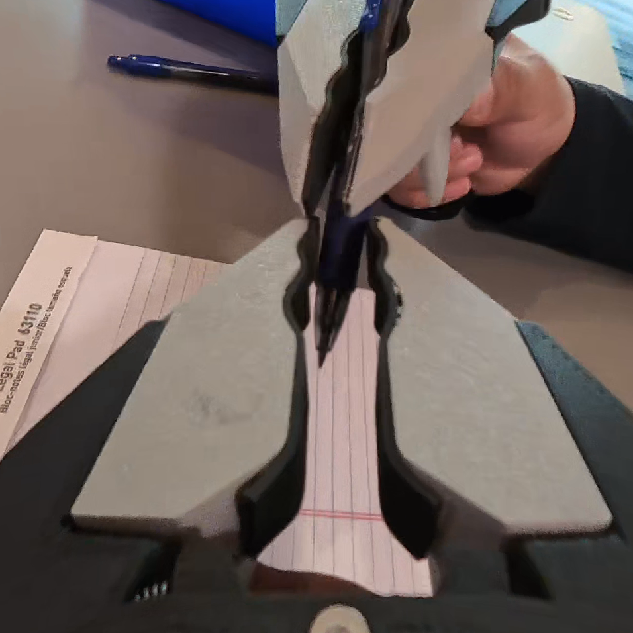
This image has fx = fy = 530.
How far does the camera sit from point (300, 48)?
Answer: around 0.150 metres
distance camera point (338, 434)
Answer: around 0.205 metres
depth of point (575, 499)
Answer: around 0.067 metres
How far is point (461, 369) from where the picture was taken?
Answer: around 0.085 metres
